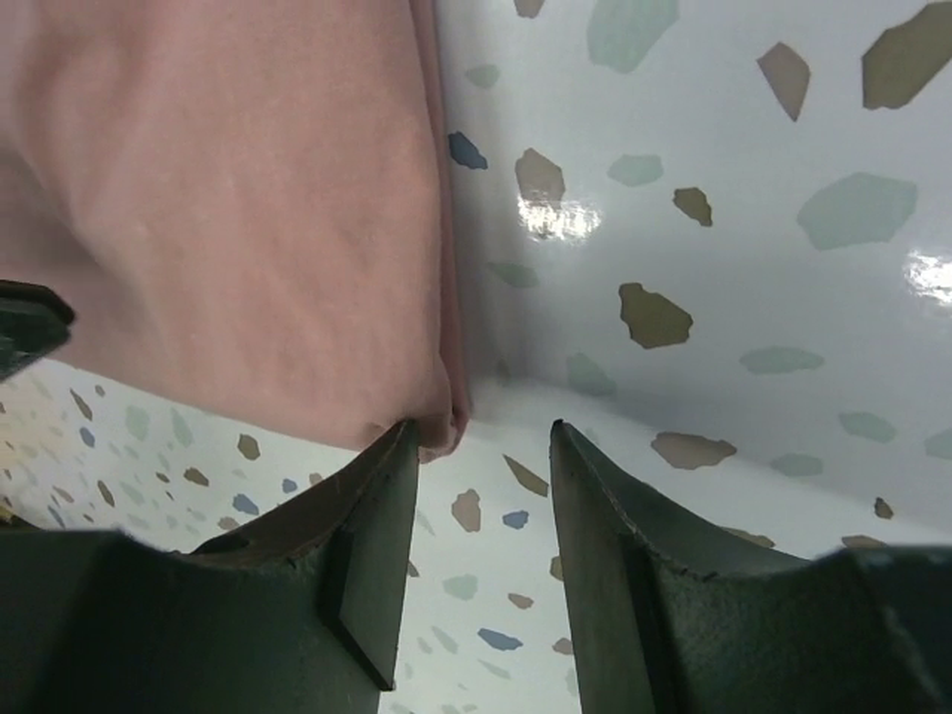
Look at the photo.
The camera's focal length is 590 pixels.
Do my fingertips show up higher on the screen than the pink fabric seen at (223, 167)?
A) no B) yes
A
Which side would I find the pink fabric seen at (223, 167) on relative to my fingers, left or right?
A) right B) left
B
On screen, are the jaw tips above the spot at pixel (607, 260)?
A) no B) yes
A
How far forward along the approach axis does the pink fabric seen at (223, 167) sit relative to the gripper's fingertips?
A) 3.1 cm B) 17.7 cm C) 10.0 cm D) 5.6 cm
D
